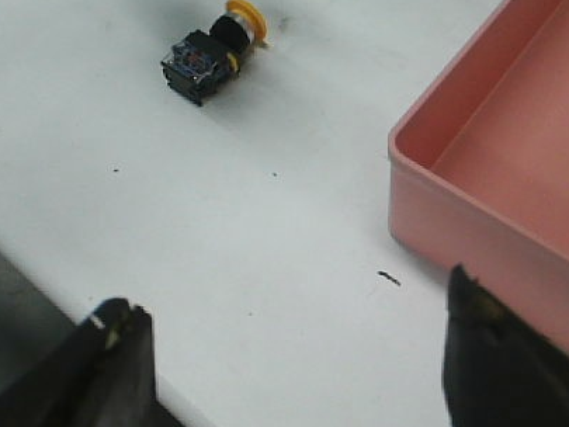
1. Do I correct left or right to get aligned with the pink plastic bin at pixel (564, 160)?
right
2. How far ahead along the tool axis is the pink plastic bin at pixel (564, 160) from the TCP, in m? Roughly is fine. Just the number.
0.33
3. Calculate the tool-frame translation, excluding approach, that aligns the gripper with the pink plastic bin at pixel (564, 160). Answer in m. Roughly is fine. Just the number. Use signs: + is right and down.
0.18, 0.09
